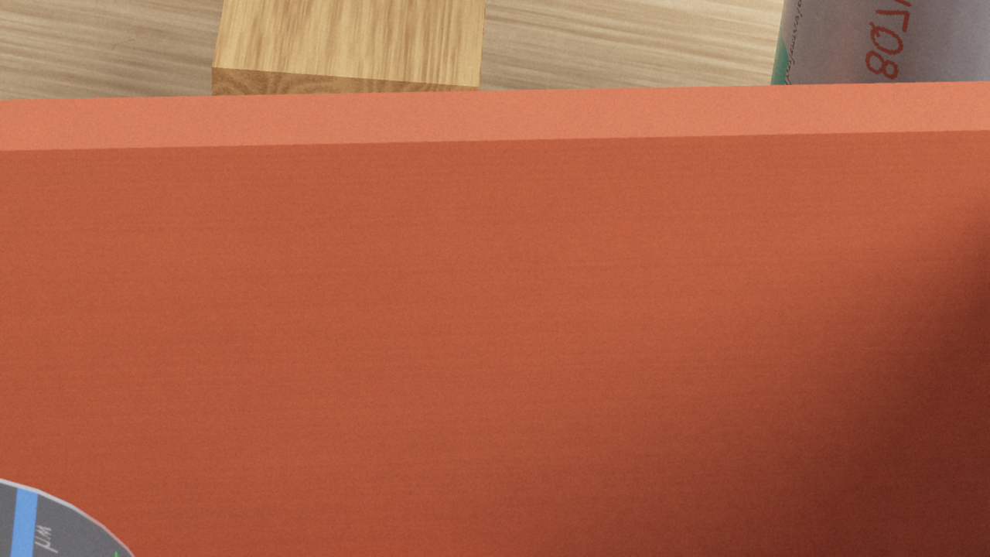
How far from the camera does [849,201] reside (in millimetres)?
488

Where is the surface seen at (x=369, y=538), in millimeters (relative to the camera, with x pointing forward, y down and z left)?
(538, 51, 24)

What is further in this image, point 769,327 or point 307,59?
point 307,59

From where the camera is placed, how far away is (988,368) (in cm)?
52.2

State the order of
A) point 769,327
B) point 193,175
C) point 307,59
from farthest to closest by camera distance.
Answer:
point 307,59 > point 769,327 > point 193,175

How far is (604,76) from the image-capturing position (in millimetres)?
674

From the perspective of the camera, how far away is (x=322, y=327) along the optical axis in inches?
19.57

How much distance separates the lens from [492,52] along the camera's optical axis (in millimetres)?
679

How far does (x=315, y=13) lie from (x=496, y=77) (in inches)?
3.40

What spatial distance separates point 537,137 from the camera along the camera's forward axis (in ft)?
1.55

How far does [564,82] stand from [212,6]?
0.296 ft

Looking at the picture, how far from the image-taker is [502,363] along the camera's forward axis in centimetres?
50.8

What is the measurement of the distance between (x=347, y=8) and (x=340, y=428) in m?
0.12

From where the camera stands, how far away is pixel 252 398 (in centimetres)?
50.8

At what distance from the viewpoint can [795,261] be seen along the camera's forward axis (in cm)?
49.7

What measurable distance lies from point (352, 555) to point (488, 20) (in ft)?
0.62

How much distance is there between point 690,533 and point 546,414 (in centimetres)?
4.7

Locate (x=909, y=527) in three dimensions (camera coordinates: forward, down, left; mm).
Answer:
(552, 50, -83)

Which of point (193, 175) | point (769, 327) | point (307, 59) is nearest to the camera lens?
point (193, 175)

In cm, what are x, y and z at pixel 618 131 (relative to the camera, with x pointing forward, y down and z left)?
(47.4, -2.5, -2.1)

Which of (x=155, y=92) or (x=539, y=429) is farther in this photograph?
(x=155, y=92)

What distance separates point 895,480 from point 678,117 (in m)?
0.10
